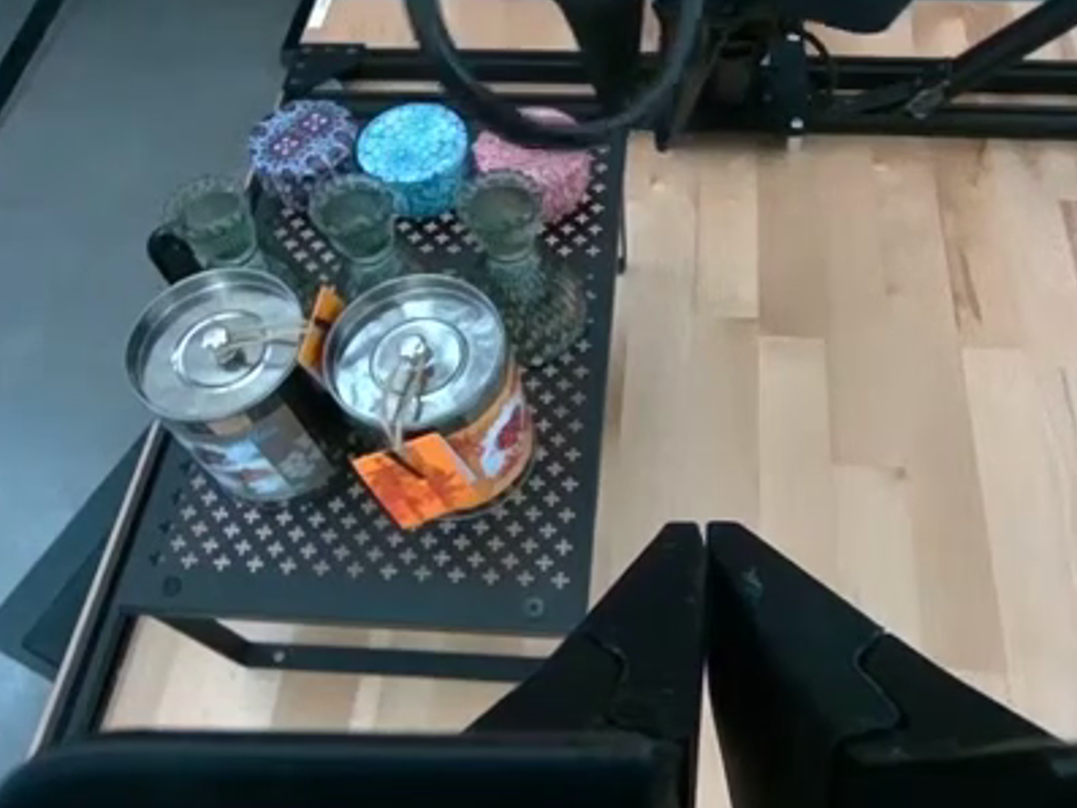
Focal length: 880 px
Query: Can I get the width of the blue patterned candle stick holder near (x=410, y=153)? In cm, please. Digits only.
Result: 5.9
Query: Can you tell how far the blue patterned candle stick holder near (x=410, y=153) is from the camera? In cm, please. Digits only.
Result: 48.8
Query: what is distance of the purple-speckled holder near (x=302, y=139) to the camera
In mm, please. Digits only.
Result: 492
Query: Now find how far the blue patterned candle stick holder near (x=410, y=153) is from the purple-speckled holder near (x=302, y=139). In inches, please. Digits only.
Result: 2.5
